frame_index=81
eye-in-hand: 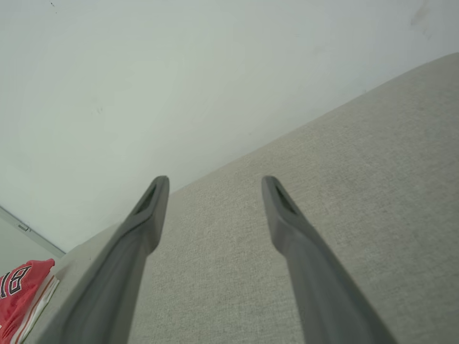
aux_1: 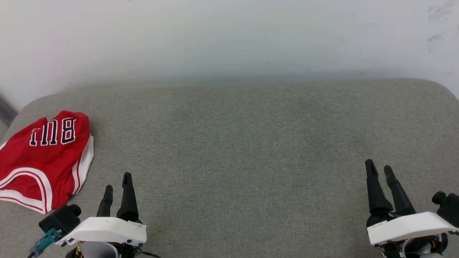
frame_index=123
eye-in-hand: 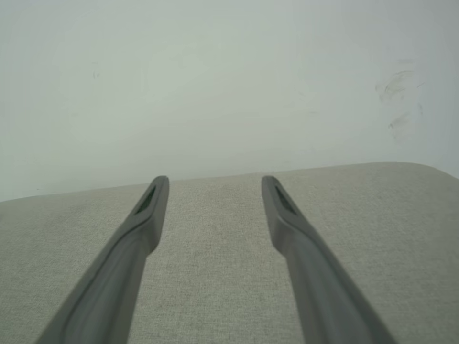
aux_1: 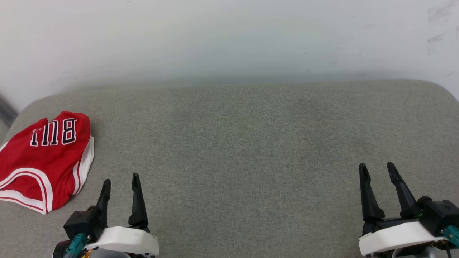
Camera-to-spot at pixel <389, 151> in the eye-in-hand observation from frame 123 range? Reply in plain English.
Estimated at 25.3 inches.
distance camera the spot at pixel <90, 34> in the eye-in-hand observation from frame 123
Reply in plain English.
Somewhere near 21.7 inches.
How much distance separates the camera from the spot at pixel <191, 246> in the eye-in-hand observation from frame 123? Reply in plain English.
Roughly 12.2 inches from the viewpoint.
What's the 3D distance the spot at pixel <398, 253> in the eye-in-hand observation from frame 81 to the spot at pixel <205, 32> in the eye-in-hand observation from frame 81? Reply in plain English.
Best guess: 21.4 inches.
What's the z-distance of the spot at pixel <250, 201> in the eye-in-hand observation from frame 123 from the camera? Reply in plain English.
The depth is 15.4 inches.
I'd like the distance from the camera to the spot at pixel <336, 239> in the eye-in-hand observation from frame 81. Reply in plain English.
9.2 inches.
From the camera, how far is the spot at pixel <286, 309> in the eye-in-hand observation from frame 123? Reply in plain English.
Somewhere near 9.0 inches.
